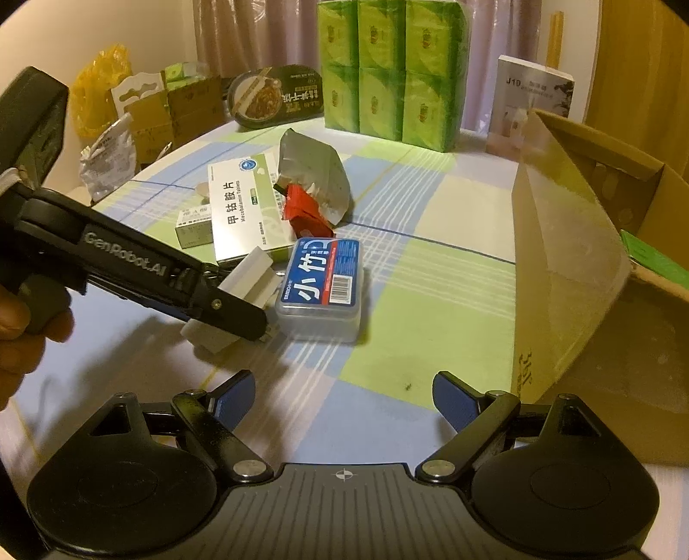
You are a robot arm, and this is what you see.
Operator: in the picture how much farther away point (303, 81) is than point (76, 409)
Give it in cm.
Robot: Approximately 39.3 centimeters
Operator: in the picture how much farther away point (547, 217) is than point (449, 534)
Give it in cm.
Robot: Approximately 14.2 centimeters
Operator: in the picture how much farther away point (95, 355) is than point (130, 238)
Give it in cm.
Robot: Approximately 11.0 centimeters
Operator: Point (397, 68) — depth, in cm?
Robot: Approximately 41.2 centimeters
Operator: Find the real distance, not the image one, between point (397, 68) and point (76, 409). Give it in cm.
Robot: Approximately 58.2 centimeters
